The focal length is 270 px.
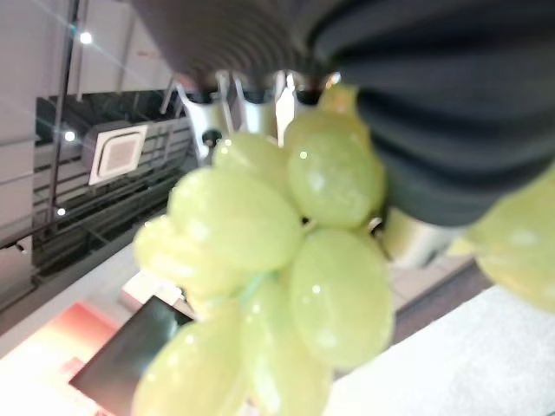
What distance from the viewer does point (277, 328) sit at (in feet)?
0.263

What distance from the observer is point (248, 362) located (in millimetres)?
82

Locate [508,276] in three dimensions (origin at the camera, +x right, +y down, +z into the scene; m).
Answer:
(0.079, 0.019, 0.096)

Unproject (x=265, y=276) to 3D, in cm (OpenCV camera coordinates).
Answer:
(-0.6, 1.8, 8.7)

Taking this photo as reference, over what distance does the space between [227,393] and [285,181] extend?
0.067 meters

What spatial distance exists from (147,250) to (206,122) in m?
0.061

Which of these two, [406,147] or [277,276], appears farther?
[277,276]

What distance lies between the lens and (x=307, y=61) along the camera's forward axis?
83mm

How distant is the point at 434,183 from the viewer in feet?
0.204

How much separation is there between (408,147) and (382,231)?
0.035m

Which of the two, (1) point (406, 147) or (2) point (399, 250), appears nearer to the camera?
(1) point (406, 147)

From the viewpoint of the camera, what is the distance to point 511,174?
60 mm

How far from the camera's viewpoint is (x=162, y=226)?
94 mm

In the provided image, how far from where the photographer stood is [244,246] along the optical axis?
7.9cm

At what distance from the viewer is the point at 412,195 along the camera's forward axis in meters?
0.071

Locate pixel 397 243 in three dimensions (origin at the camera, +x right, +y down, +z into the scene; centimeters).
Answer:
(3.7, 0.7, 8.8)

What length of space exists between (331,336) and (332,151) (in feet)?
0.168

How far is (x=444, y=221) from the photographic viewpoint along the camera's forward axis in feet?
0.246

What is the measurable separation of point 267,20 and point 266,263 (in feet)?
0.205

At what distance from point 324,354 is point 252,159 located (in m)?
0.062
